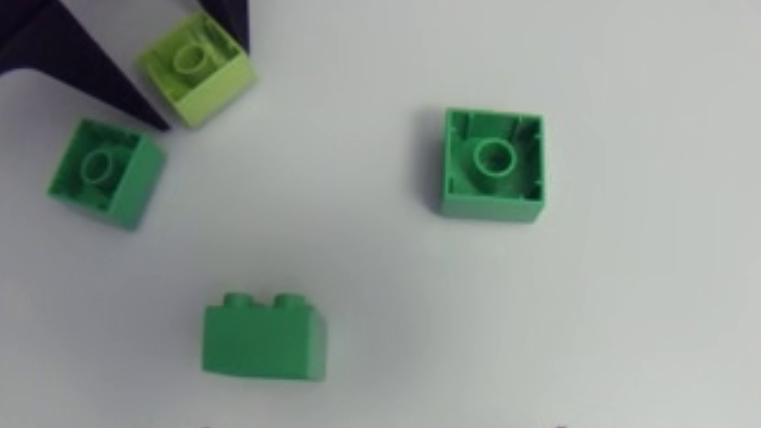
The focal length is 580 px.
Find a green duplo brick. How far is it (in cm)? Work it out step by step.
Position in the image: (263, 340)
Endpoints: (262, 378), (266, 307)
Apparent span = √((266 − 262)² + (378 − 307)²) = 71 px
Real span ≈ 2.0 cm
Distance = focal length × real span / apparent span = 580 × 2.0 / 71 = 16.3 cm
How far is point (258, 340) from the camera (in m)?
0.160
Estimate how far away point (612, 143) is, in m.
0.199
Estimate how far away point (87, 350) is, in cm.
19.4
